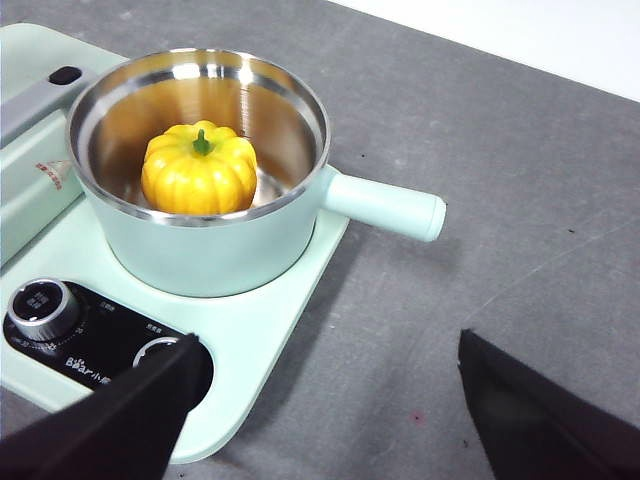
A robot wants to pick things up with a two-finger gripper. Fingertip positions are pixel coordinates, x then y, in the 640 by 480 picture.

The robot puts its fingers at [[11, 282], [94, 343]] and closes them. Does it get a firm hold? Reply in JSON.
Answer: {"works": true}

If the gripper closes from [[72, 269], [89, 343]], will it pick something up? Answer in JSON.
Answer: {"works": false, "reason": "slips"}

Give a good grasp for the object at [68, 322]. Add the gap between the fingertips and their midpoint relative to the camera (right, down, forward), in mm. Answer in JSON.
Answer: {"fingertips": [[0, 282], [100, 348]], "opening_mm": 82, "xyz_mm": [-170, 46, 276]}

